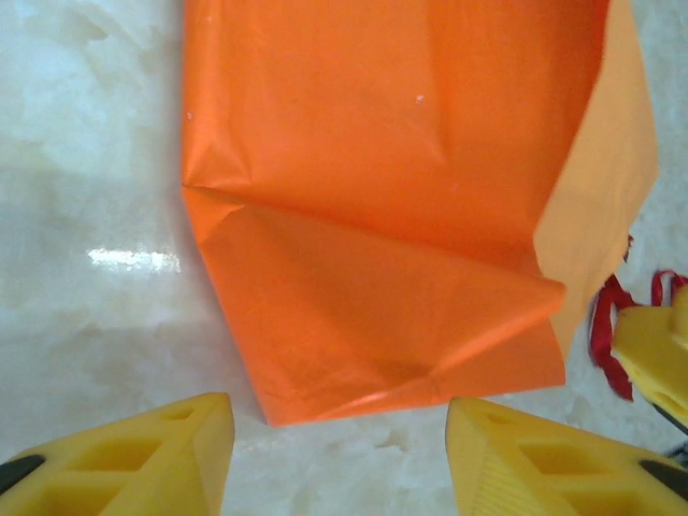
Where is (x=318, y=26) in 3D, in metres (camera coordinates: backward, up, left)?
(-0.199, 0.112, 0.009)

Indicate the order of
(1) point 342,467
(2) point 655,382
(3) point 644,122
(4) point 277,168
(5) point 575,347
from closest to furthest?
(2) point 655,382 < (4) point 277,168 < (1) point 342,467 < (5) point 575,347 < (3) point 644,122

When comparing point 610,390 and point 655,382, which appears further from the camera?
point 610,390

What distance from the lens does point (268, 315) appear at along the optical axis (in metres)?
0.172

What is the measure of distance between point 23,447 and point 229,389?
0.074m

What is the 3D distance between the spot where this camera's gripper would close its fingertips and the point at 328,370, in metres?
0.087

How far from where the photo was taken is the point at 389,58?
0.224 meters

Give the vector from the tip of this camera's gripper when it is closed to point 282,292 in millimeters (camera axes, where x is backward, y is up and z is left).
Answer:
(-78, 22, 23)

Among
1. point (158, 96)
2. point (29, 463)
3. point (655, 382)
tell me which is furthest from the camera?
point (158, 96)

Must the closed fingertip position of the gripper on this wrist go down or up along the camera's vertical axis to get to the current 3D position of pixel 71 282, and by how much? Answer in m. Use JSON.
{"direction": "up", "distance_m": 0.027}

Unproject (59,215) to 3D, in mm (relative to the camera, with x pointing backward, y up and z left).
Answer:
(-147, 16, 97)

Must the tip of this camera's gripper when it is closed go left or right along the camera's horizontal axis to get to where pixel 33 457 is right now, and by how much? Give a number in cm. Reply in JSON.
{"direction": "left", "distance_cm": 4.7}

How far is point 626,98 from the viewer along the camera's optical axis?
1.290ft

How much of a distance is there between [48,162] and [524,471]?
0.544 ft

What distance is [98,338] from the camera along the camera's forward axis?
0.155 meters

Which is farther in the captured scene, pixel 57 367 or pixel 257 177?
pixel 257 177

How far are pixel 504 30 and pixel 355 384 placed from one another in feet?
0.830

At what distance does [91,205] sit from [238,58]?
8.5 cm

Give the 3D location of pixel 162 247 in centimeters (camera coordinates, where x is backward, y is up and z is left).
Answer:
(-16.7, 0.6, 6.9)

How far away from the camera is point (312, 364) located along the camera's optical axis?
17.8 centimetres

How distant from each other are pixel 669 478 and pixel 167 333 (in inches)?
6.26

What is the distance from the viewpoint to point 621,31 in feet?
1.249

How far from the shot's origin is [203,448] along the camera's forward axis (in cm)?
7.6

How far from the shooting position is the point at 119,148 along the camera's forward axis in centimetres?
15.7

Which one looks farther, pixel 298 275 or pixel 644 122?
pixel 644 122

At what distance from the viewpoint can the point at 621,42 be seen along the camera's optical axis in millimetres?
381

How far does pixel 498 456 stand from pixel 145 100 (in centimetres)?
16.6
